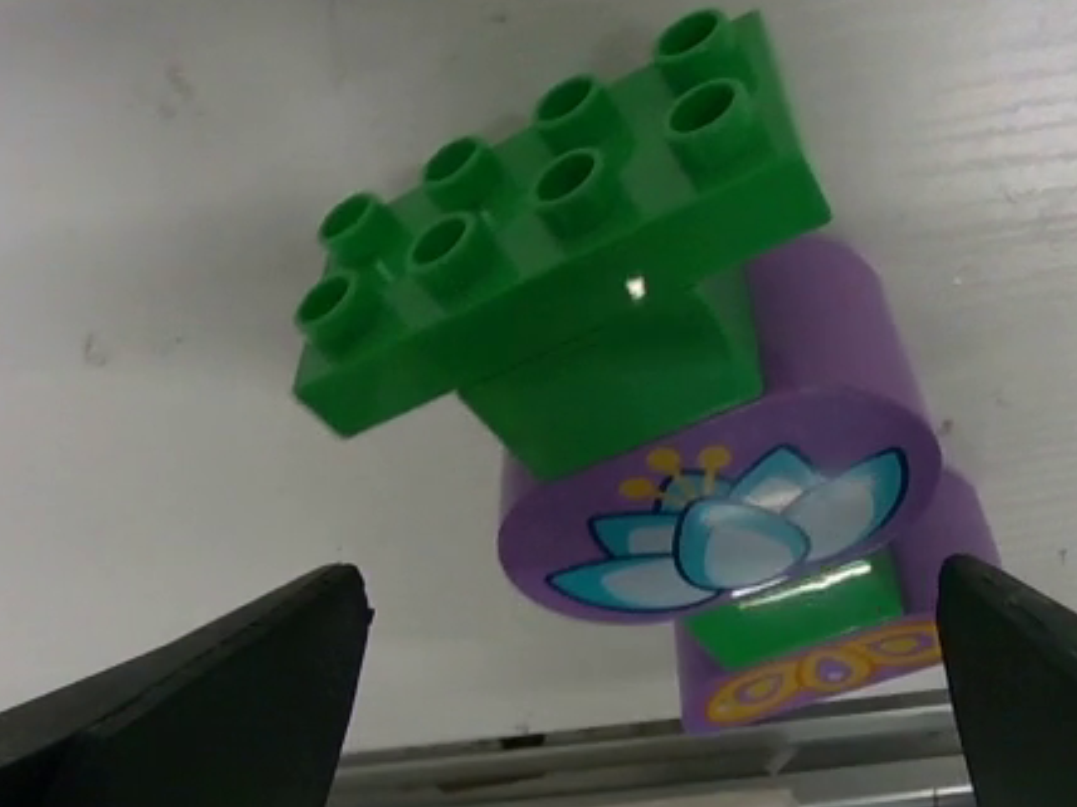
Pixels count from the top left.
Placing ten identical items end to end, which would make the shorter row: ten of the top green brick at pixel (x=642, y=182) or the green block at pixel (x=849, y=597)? the green block
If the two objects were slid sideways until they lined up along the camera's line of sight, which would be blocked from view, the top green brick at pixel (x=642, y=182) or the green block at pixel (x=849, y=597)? the green block
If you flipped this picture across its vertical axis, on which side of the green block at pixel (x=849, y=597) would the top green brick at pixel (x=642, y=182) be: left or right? right
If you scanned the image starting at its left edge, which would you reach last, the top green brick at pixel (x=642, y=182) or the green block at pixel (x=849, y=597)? the green block
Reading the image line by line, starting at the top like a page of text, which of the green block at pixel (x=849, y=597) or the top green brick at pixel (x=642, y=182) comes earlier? the top green brick
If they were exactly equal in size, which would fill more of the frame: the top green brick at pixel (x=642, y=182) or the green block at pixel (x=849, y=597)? the top green brick
